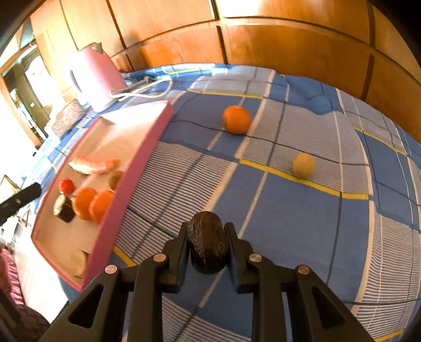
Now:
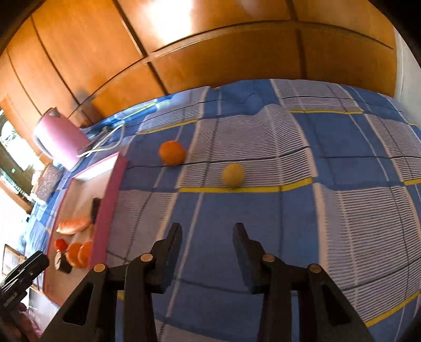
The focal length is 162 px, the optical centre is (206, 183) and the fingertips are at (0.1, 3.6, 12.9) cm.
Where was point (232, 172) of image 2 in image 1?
[303, 162]
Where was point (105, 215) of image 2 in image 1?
[138, 164]
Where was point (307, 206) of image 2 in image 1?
[362, 219]
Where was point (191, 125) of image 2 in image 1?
[255, 101]
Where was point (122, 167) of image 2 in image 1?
[167, 117]
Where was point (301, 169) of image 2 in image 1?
[360, 183]
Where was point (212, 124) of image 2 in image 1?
[278, 107]
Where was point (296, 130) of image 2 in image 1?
[358, 145]
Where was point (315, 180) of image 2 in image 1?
[371, 198]
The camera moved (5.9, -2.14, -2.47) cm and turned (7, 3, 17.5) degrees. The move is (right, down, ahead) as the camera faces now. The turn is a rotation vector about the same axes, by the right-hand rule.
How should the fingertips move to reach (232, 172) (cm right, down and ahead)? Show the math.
Match in image 1: (303, 162)
Lens distortion: too large to triangulate
Depth by eye: about 18.1 cm
Right of the camera = (x - centre x) * depth / focal length = (232 - 206) * 18.1 / 162 = 2.9 cm
Down from the camera = (y - centre y) * depth / focal length = (172 - 183) * 18.1 / 162 = -1.2 cm
Offset = (right, down, depth) - fingertips = (2.9, -1.2, 18.1) - (0.1, 3.6, 12.9) = (2.8, -4.8, 5.2) cm
Would closing now pinch that exact spot? no
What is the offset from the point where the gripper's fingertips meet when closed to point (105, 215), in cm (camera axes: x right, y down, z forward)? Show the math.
Match in image 1: (138, 164)
Lens distortion: too large to triangulate
Depth by eye: about 20.8 cm
Right of the camera: about -15.4 cm
Down from the camera: about 4.9 cm
Offset = (right, down, depth) - fingertips = (-15.4, 4.9, 20.8) - (0.1, 3.6, 12.9) = (-15.5, 1.3, 7.9) cm
Would closing now pinch that exact spot? no
